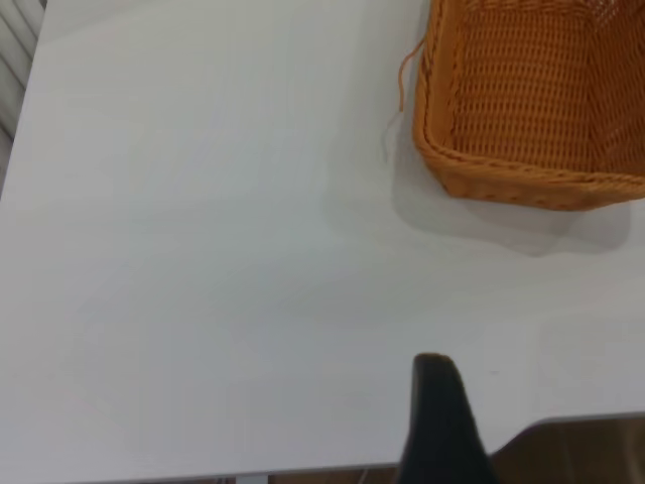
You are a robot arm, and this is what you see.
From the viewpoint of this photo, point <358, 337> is 496 mm away.
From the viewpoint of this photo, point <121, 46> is 650 mm away.
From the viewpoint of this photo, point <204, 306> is 513 mm away.
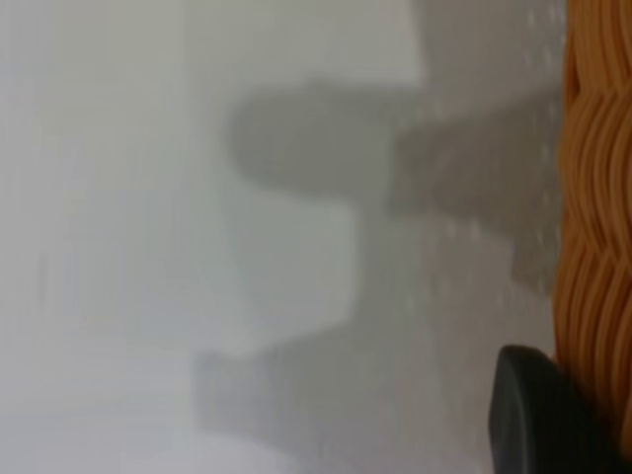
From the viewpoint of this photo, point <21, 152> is 193 mm away.
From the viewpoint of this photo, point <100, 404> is 202 mm away.
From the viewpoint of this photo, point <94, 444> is 204 mm away.
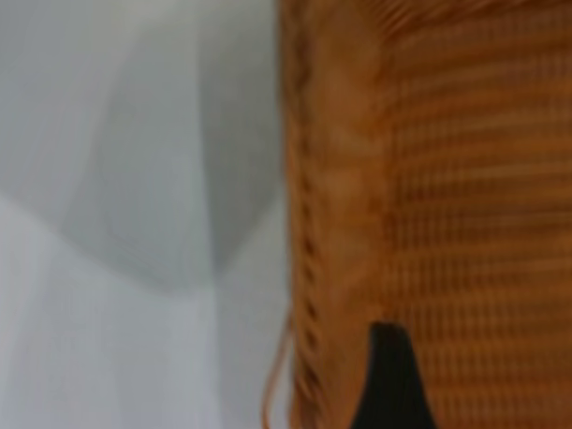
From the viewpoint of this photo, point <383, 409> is 89 mm away.
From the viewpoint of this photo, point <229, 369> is 310 mm away.
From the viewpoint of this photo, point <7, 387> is 338 mm away.
